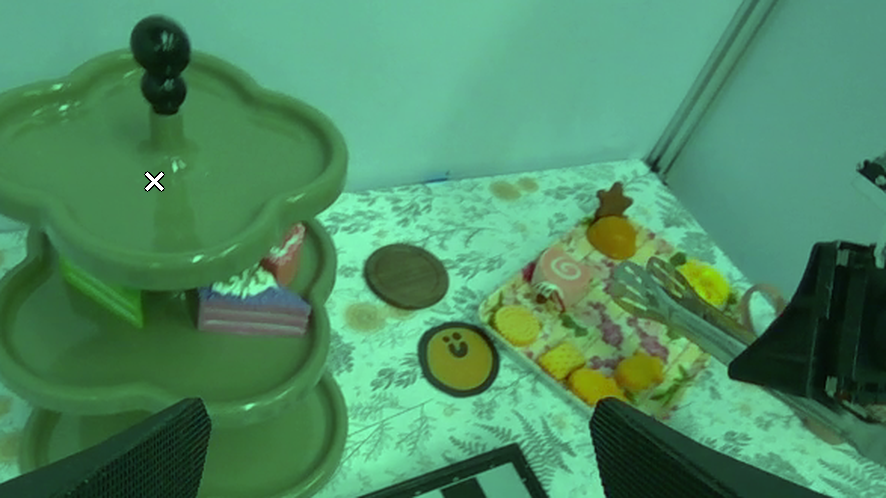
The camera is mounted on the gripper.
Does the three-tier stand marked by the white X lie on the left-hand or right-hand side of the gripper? left
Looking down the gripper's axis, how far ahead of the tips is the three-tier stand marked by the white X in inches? 8.1
